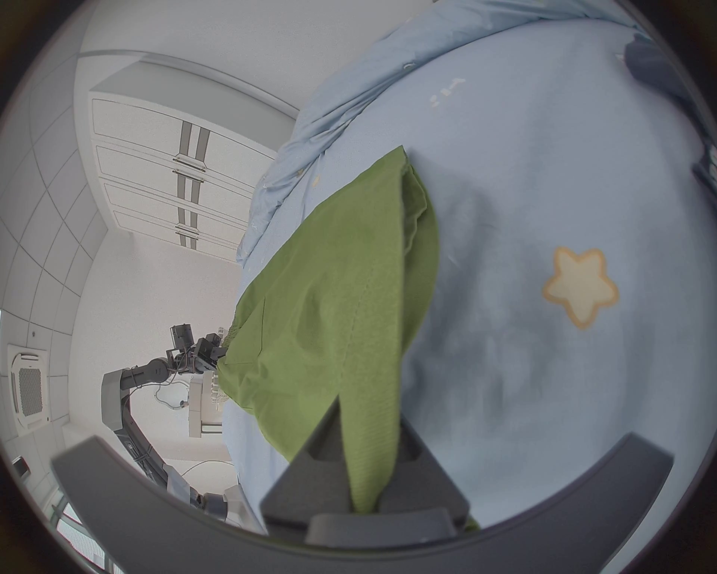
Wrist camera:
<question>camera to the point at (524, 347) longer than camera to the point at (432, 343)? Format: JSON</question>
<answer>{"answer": false}</answer>
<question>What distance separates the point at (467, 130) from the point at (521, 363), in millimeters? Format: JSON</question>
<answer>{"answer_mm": 194}</answer>
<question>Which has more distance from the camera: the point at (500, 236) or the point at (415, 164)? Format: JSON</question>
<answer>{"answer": "point at (415, 164)"}</answer>
